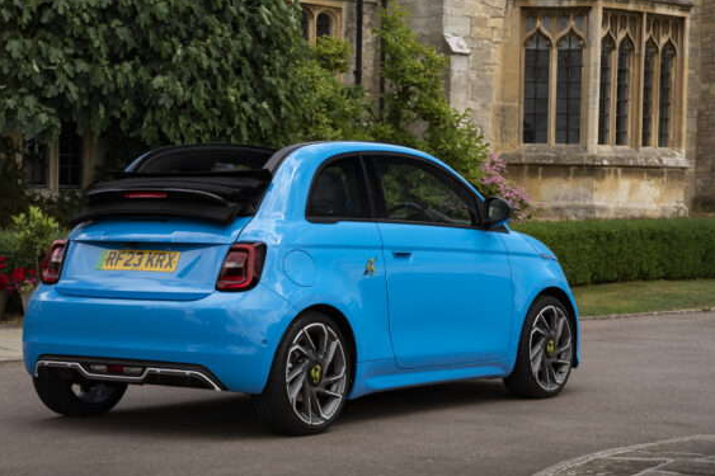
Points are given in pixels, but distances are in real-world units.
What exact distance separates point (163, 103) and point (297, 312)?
32.7ft

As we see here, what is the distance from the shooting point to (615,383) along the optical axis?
1054cm

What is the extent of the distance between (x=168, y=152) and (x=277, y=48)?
10.3 meters

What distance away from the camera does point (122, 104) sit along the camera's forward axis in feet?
56.0

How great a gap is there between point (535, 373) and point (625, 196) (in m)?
16.3

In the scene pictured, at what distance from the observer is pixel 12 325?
13764mm

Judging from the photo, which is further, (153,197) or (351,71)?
(351,71)

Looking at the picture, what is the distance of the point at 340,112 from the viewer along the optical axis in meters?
21.0

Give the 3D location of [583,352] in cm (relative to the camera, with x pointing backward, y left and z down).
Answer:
(-1274, -208, 105)

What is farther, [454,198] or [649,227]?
[649,227]

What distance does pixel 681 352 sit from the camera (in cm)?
1296

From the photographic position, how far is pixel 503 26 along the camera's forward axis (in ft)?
82.6

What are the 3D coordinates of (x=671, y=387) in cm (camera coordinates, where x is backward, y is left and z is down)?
(-1041, -235, 112)

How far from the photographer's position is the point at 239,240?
7.56m

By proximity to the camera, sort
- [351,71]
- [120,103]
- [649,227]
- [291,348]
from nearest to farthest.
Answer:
[291,348], [120,103], [649,227], [351,71]

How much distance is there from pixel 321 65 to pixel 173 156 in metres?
14.1

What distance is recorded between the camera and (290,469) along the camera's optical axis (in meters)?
6.88

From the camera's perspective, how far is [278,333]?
7.51 m

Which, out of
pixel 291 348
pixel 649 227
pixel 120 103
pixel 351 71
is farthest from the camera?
pixel 351 71

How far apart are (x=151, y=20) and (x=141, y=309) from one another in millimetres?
10340

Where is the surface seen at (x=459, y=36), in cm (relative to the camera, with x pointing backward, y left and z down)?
(-2460, -180, -359)

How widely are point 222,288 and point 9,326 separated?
672 cm

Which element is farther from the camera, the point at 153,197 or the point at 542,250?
the point at 542,250
